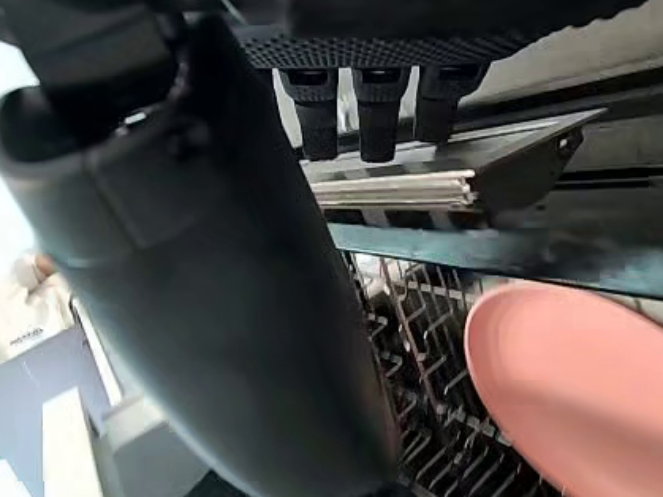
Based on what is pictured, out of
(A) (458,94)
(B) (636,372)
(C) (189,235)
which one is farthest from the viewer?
(B) (636,372)

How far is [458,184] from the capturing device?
10.5 centimetres

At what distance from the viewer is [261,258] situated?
0.206 feet

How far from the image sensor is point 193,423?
0.08 meters

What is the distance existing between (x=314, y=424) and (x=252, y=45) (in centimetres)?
5.9

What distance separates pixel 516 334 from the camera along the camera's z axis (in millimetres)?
377

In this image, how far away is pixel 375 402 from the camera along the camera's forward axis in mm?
86

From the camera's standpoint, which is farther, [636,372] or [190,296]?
[636,372]

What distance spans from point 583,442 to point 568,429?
1.2 centimetres

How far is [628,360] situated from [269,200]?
0.33m

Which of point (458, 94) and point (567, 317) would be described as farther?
point (567, 317)

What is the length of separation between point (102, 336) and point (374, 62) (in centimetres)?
5.9

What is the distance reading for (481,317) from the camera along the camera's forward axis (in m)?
0.38

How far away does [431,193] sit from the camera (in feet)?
0.37

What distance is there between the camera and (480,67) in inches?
4.04

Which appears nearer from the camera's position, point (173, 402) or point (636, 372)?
point (173, 402)

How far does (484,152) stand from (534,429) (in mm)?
346

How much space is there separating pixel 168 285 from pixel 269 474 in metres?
0.04

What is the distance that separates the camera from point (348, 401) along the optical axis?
0.261 feet

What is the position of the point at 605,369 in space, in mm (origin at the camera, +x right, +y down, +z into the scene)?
(188, 83, 329)

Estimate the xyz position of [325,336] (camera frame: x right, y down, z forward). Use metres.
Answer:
(-0.001, 0.013, 0.072)

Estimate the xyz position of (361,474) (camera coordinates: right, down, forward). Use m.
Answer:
(0.005, 0.039, 0.086)

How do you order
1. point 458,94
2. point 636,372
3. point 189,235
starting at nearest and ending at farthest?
point 189,235 < point 458,94 < point 636,372
